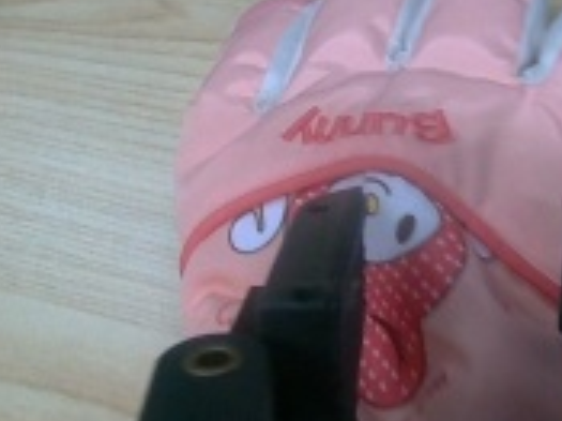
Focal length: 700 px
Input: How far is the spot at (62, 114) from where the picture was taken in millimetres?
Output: 202 millimeters
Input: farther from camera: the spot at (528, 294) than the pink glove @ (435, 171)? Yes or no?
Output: no
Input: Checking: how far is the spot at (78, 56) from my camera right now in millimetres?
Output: 212 millimeters
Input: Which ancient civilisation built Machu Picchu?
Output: Machu Picchu was built by the Inca.
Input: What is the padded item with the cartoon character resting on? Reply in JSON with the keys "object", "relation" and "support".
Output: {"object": "pink glove", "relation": "on", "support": "wood-grain surface"}
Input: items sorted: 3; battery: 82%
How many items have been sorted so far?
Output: So far, 3 items have been sorted.
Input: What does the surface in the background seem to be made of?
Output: Light-coloured wood or wood-look laminate
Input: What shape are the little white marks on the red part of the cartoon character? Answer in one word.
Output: Dots
